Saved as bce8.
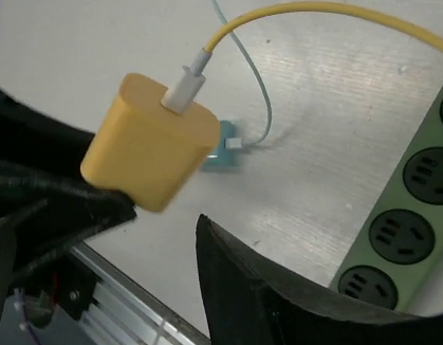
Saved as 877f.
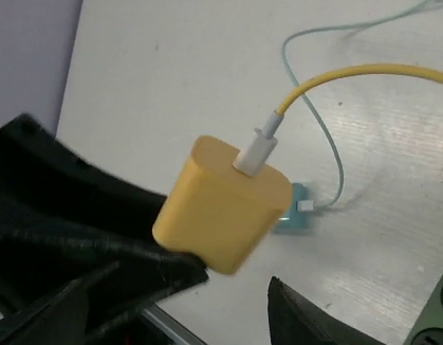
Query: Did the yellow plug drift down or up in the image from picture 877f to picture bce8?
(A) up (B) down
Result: (A)
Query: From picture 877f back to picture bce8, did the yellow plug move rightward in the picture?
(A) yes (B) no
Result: (B)
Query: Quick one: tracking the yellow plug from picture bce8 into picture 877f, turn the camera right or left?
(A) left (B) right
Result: (B)
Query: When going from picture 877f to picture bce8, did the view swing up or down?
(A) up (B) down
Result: (B)
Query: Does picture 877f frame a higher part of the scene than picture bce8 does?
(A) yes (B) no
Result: (A)
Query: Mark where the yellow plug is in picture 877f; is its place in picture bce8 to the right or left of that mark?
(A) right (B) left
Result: (B)
